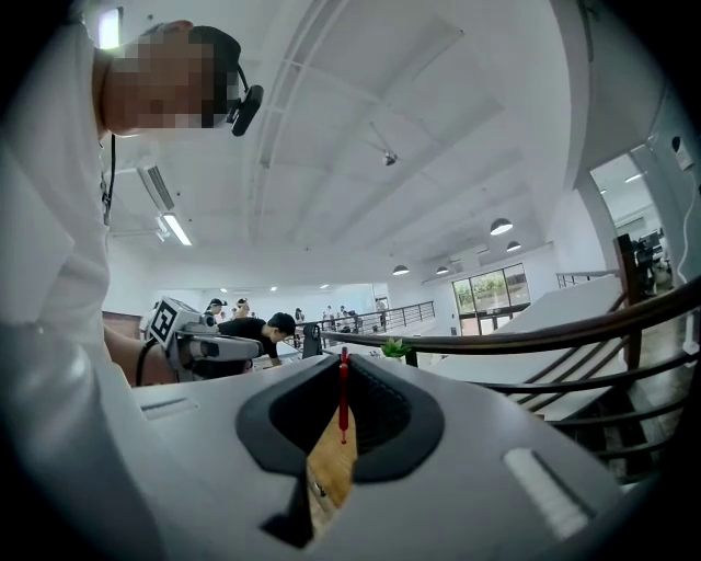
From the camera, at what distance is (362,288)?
682.1cm

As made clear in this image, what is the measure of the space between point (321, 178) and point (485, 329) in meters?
8.844

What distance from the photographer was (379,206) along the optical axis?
4.247 meters

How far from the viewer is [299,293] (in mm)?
6203

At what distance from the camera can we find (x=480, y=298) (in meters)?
6.473

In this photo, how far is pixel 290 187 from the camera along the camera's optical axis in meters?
3.142

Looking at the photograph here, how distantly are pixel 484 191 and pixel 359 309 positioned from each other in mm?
5952

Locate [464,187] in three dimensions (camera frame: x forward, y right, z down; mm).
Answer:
(3599, 3140, -2375)

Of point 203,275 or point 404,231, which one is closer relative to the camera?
point 203,275

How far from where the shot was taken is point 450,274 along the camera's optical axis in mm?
6632

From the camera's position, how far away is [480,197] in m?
3.920

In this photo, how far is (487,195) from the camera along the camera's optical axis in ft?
12.358

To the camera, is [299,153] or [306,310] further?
[306,310]

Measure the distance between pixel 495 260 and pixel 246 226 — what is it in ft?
29.909

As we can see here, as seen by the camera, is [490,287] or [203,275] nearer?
[203,275]

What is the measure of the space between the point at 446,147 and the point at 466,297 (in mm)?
6556

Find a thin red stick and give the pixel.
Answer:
(343, 400)

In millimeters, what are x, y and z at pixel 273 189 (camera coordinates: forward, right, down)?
(3030, -1548, -1806)
